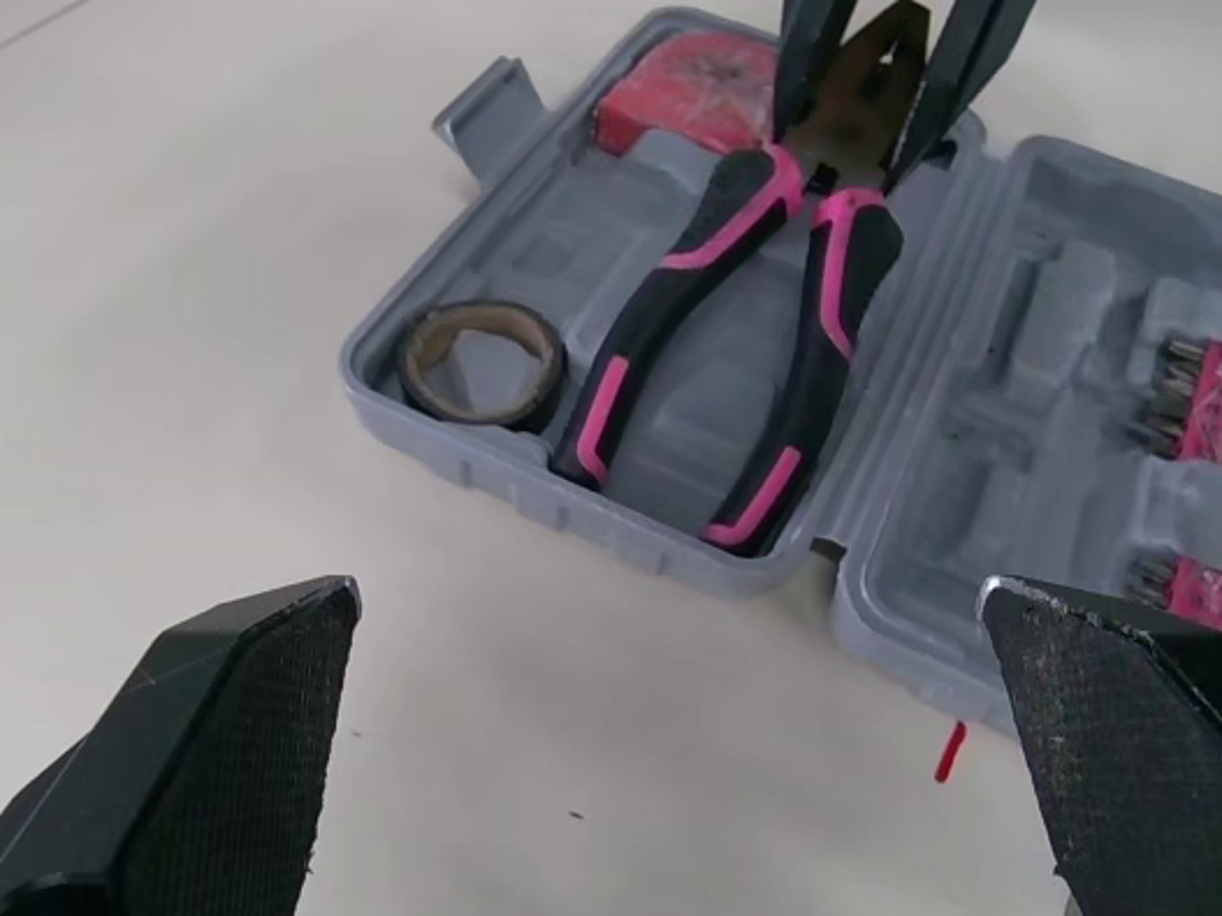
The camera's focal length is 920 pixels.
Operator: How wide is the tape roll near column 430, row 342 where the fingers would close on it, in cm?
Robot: 4.1
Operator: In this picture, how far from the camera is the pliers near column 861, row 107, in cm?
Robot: 23.3
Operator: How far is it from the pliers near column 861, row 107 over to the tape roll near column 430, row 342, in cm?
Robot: 12.6
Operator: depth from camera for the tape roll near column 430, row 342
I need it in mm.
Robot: 233
